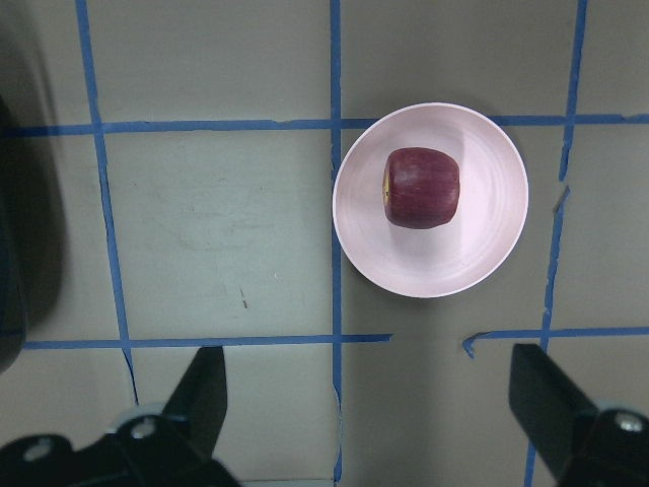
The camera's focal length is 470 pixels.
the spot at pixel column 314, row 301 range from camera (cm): 53
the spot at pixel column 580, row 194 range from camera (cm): 50
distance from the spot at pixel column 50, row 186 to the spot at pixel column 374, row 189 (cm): 33
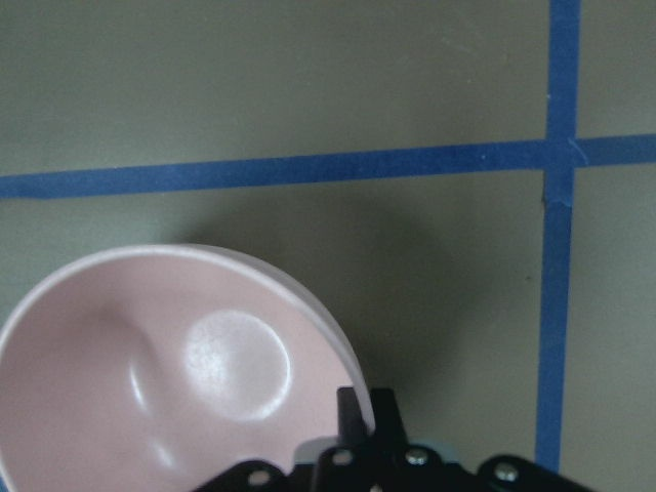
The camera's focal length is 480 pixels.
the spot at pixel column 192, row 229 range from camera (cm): 18
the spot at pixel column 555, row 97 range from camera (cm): 16
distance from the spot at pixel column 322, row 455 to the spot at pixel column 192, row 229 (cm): 10
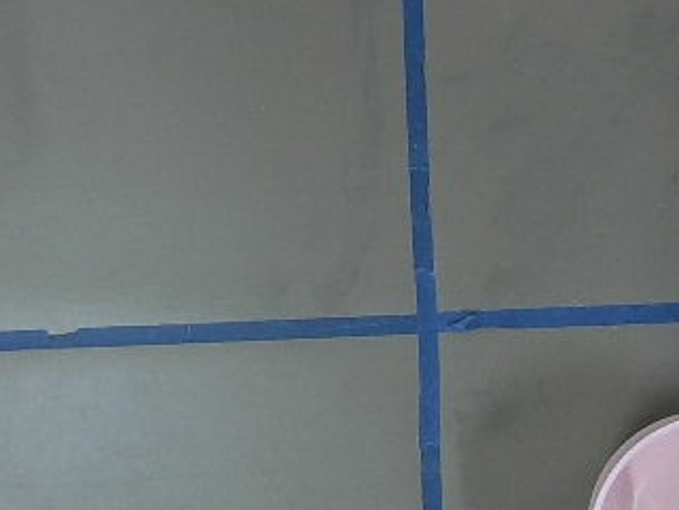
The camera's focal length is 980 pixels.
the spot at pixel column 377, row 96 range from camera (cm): 48
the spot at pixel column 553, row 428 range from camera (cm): 49
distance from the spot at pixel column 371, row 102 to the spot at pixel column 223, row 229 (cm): 10
